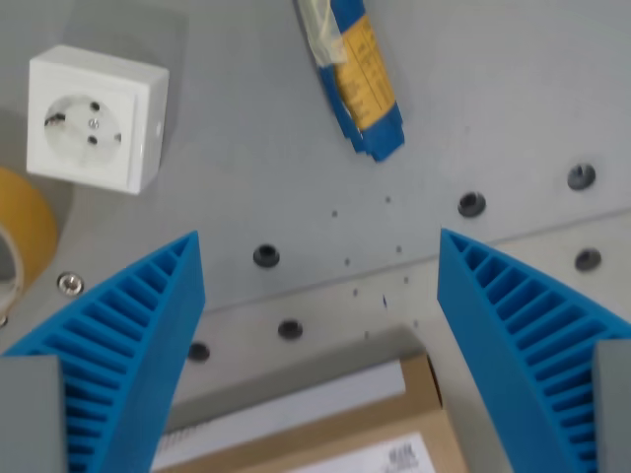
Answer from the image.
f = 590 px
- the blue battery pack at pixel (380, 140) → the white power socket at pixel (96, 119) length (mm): 158
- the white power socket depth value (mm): 331
